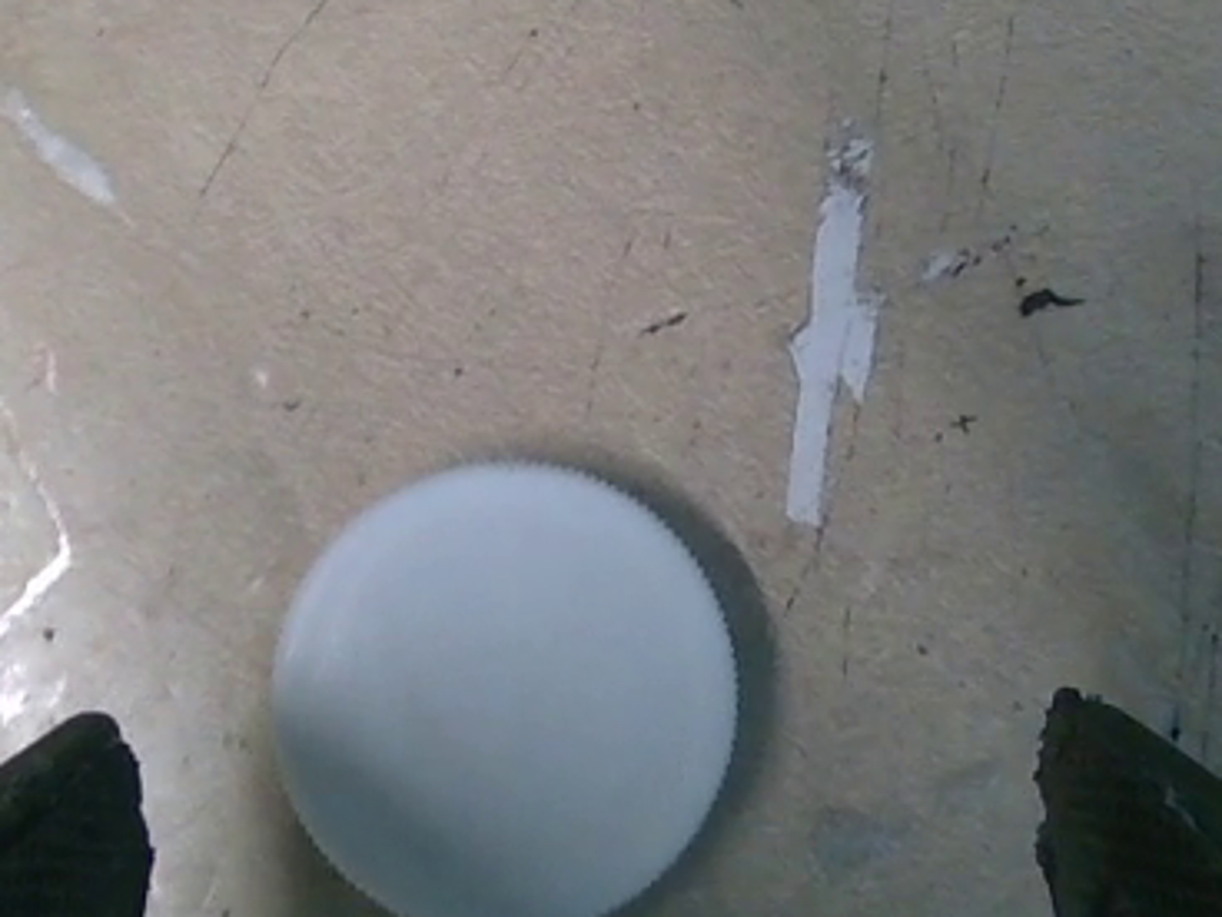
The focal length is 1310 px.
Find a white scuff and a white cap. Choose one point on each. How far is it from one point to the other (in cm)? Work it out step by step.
White scuff: pixel (831, 343), depth ~ 12.4 cm
White cap: pixel (506, 699), depth ~ 11.7 cm
Difference in the image plane ~ 4.4 cm
Depth difference = 12.4 - 11.7 = 0.7 cm
Straight-line distance = sqrt(difference in the image plane**2 + depth difference**2) = sqrt(4.4**2 + 0.7**2) = 4.5 cm
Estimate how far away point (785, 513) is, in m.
0.122
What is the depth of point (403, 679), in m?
0.117
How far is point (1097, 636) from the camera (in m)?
0.121
